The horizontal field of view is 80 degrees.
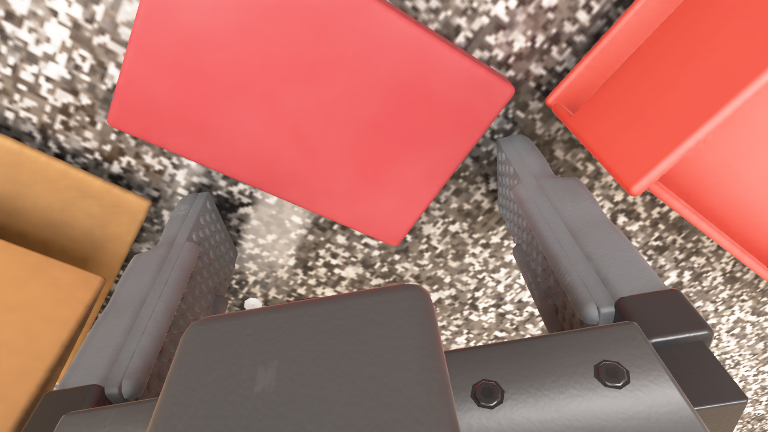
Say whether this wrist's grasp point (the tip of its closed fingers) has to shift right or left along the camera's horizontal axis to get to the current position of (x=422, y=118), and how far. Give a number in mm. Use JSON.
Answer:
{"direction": "right", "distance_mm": 20}

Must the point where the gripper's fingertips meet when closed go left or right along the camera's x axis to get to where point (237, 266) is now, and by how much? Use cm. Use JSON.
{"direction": "left", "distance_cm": 4.6}

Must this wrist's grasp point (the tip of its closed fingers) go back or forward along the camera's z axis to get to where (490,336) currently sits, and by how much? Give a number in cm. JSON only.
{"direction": "forward", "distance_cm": 4.8}

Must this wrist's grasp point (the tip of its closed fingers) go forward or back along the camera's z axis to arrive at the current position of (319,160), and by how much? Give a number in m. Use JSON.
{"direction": "back", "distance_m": 0.022}

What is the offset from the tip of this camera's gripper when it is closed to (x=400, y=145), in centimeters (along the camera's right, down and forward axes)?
(1.3, -1.5, -2.3)

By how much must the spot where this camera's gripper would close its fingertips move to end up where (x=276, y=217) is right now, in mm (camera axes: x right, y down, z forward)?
(-29, 6, 2)

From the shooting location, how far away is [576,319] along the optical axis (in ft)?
0.325

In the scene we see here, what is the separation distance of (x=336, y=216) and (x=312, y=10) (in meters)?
0.062

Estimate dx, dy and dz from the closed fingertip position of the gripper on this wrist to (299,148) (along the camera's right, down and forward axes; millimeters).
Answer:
(-16, -14, -25)

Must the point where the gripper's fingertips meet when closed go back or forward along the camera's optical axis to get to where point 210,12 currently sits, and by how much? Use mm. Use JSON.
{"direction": "back", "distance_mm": 47}

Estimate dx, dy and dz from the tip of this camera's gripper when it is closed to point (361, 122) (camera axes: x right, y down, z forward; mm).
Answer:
(2, -21, -28)

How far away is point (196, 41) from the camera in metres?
0.114

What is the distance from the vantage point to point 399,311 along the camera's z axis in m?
0.052

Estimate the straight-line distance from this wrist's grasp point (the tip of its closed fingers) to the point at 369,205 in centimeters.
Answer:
1.2

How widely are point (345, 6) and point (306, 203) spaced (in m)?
0.059

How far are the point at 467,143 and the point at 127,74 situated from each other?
3.68 inches

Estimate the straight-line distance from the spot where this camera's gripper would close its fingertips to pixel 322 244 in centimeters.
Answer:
2.4

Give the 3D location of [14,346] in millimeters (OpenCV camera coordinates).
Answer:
(-77, 27, 95)

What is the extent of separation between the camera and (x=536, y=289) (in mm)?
123

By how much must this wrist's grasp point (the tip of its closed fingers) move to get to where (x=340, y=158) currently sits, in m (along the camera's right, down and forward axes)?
(-0.004, -0.011, -0.022)
